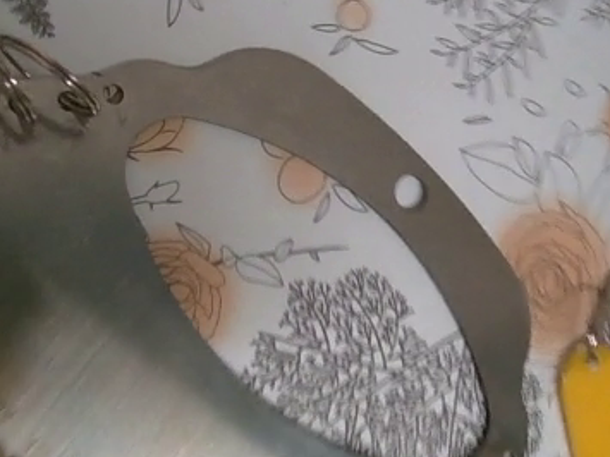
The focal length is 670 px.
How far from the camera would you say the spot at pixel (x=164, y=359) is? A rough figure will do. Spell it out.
Fourteen centimetres

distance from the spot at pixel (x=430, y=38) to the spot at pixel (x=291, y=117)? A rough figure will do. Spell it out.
Four centimetres

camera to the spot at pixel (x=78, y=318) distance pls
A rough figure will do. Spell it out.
Fourteen centimetres

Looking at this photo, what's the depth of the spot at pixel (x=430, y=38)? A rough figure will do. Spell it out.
Eighteen centimetres

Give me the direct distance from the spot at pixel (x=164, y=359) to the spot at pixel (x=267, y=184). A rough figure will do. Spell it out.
Five centimetres

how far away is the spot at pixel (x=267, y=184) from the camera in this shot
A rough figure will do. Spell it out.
Fifteen centimetres

